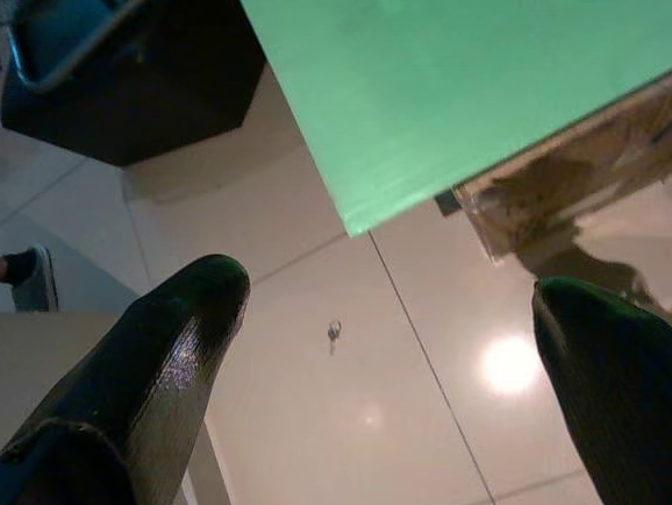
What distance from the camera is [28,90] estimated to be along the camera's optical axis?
0.832 meters

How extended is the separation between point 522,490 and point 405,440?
204mm

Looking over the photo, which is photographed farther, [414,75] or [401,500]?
[401,500]

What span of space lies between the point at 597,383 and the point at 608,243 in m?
0.787

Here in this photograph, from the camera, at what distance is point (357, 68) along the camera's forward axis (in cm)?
35.7

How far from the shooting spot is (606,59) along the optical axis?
0.989ft

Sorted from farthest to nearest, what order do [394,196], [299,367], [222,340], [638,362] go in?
1. [299,367]
2. [394,196]
3. [222,340]
4. [638,362]

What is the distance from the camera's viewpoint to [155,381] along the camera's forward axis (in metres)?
0.064

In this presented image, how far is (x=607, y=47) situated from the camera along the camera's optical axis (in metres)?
0.302

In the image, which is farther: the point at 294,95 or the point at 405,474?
the point at 405,474

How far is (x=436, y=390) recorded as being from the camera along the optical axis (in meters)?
0.820

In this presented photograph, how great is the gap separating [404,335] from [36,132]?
0.792 m

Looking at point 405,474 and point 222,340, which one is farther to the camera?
point 405,474

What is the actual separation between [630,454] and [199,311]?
0.070 metres

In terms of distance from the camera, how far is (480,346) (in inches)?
31.60

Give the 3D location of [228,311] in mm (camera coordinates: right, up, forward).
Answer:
(-22, -12, 95)

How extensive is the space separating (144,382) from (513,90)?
0.322m

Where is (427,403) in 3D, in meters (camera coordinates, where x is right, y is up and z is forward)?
(0.162, -0.267, 0.823)

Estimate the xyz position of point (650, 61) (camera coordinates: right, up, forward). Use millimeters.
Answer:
(201, 122, 293)

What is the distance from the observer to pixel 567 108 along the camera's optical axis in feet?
1.007

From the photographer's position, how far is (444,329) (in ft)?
2.705

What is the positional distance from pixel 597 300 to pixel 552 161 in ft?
1.011

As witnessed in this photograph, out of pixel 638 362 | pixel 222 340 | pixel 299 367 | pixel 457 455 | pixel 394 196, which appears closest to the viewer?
pixel 638 362
